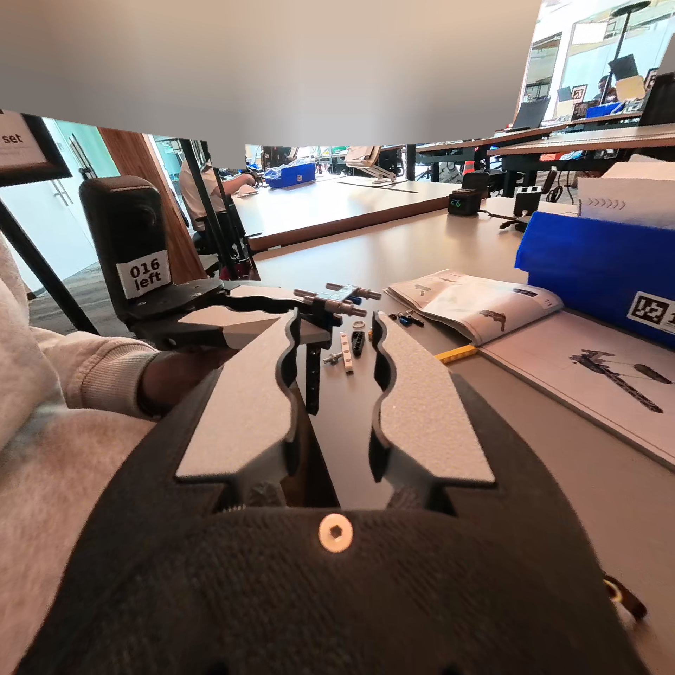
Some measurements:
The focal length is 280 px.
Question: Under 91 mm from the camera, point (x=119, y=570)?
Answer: yep

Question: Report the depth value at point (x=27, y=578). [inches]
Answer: 4.3 in

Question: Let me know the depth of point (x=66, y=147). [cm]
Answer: 401.6 cm

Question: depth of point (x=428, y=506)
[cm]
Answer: 6.7 cm

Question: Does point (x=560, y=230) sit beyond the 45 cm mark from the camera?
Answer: nope

